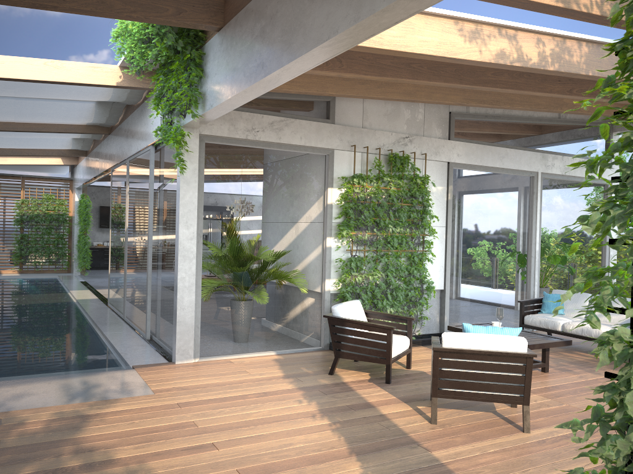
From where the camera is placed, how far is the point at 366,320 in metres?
6.49

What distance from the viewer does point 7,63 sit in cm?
651

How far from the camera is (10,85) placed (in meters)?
7.31

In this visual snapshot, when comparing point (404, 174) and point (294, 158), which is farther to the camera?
point (404, 174)

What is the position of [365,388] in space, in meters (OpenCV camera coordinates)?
(0.48, 1.52, 5.48)

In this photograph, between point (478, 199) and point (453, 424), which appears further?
point (478, 199)

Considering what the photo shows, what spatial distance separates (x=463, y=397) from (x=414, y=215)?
355cm

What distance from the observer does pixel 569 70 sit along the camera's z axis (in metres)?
6.03

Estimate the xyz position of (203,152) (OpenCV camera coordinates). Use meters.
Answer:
(-1.32, -0.99, 6.37)

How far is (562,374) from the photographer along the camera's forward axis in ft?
20.5

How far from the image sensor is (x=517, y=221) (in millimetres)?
8959

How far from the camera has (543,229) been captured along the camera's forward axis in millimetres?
9262

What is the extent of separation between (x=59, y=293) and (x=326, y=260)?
866cm

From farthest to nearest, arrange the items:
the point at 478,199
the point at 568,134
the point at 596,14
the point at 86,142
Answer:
the point at 86,142 > the point at 568,134 > the point at 478,199 > the point at 596,14

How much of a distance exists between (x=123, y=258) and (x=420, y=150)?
5.33 meters

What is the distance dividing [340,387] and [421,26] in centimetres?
355

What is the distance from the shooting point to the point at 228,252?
659 centimetres

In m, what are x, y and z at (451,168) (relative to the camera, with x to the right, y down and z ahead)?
(2.02, -1.02, 8.20)

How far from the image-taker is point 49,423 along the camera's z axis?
427 cm

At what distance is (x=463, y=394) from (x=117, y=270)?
736 centimetres

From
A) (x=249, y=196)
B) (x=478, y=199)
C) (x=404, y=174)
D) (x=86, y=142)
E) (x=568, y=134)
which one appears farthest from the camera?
(x=86, y=142)

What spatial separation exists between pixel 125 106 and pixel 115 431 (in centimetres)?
684

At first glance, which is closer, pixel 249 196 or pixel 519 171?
pixel 249 196
